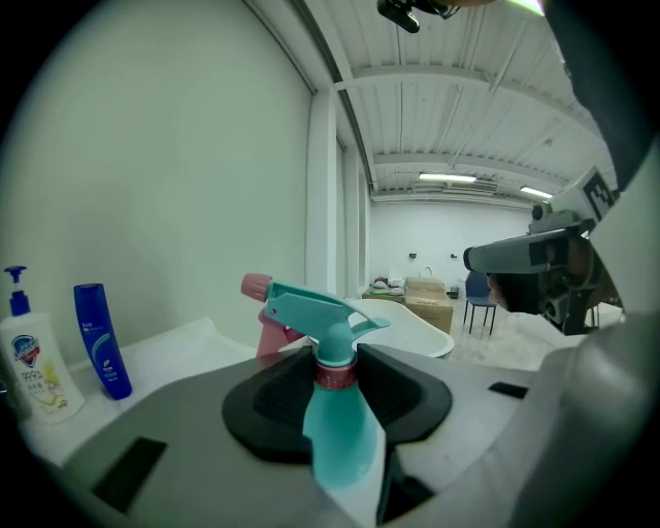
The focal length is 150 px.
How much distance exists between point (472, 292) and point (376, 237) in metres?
2.512

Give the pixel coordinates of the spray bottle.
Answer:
[335,413]

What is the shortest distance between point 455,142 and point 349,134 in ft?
5.950

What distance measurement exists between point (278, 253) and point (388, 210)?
3663 mm

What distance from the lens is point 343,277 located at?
1.966 metres

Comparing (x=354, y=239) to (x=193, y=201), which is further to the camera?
(x=354, y=239)

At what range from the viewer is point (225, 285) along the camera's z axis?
0.507 m

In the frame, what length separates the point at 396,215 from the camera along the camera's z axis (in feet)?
12.138

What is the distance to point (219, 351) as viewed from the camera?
0.273m

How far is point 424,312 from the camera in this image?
1.537 m

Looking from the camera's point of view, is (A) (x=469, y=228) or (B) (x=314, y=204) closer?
(B) (x=314, y=204)

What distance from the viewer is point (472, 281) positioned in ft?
5.996

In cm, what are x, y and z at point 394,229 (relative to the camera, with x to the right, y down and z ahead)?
(160.0, -89.9, 373.7)

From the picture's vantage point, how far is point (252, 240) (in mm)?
635

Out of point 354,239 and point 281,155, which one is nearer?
point 281,155

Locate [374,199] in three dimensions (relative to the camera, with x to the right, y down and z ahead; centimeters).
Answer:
(109.9, -165.0, 368.2)

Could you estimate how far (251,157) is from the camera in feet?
1.897

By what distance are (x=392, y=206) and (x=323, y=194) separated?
327.4 centimetres
